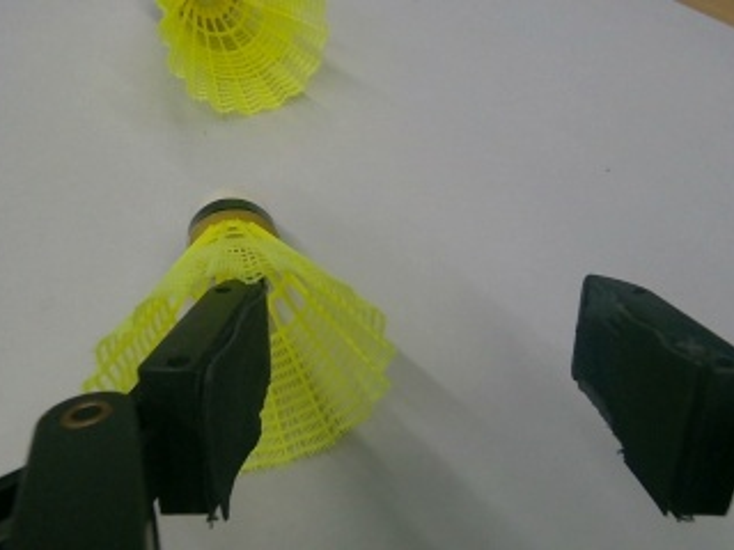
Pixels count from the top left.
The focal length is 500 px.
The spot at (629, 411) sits 3.2 inches from the camera.
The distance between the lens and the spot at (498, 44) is 10.0 inches.
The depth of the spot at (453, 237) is 7.1 inches.
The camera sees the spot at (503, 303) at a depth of 6.5 inches.
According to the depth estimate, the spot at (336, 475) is 5.2 inches from the camera.
